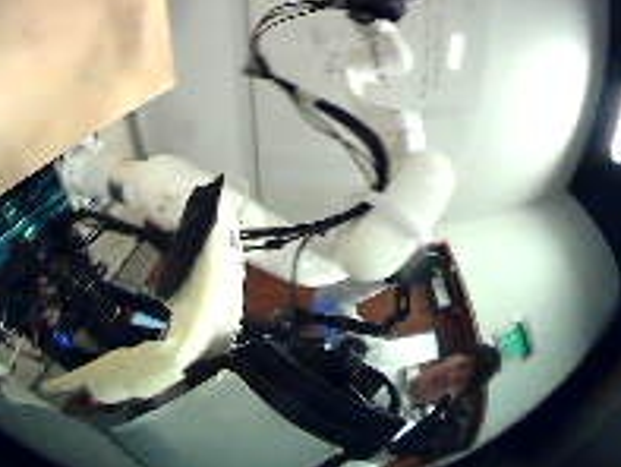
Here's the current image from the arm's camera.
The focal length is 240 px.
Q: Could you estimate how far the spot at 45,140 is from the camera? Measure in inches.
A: 9.7 in
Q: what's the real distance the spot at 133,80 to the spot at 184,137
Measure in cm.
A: 86.7 cm
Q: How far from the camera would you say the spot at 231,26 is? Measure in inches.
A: 28.5 in
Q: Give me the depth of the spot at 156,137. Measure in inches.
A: 47.6 in
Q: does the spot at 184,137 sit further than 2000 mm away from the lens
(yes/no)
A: no
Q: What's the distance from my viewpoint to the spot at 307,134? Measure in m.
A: 1.150 m
